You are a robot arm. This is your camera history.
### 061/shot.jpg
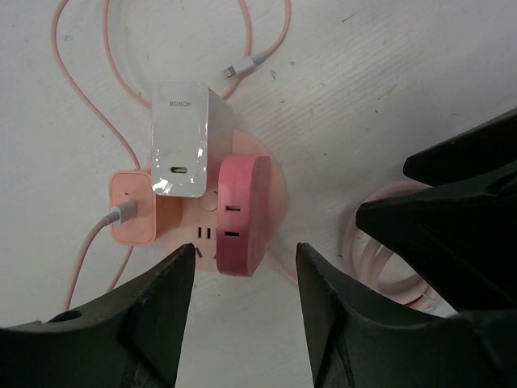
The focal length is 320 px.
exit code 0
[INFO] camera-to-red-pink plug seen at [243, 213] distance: 151 millimeters.
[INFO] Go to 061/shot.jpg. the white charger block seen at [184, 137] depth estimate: 151 millimeters.
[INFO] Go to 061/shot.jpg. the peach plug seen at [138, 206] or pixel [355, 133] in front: The peach plug seen at [138, 206].
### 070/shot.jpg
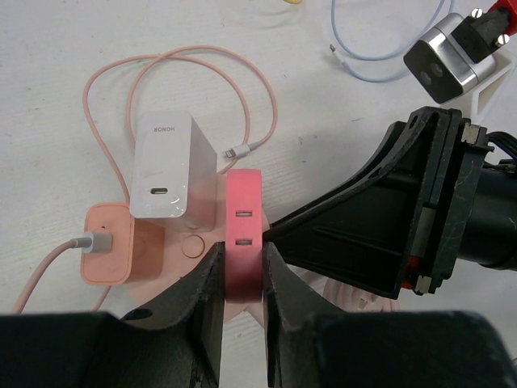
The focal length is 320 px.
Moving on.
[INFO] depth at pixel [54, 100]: 254 millimeters.
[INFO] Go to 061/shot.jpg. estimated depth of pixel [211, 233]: 215 millimeters.
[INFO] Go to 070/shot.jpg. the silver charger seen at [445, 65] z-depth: 170 millimeters.
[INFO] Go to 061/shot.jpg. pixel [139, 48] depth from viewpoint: 231 millimeters.
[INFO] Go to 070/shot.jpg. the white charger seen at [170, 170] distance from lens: 147 millimeters.
